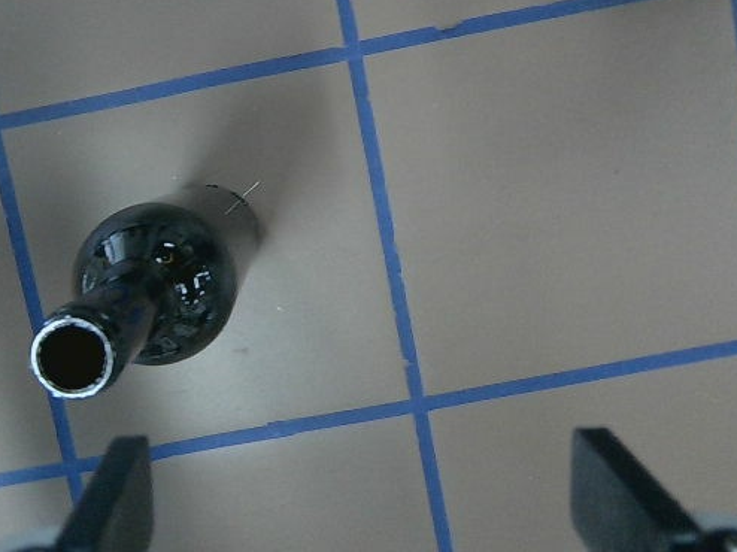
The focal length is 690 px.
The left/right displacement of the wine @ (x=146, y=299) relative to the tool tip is 7.2 centimeters to the left.
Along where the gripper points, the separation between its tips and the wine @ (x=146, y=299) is 10.1 centimeters.
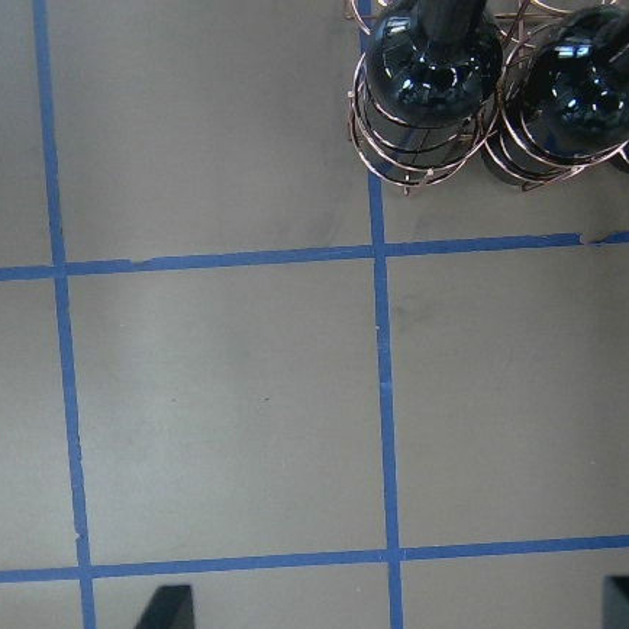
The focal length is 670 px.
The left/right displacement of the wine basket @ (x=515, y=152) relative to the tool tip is 9.6 centimeters to the right.
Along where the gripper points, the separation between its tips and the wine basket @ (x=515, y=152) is 28.0 centimeters.
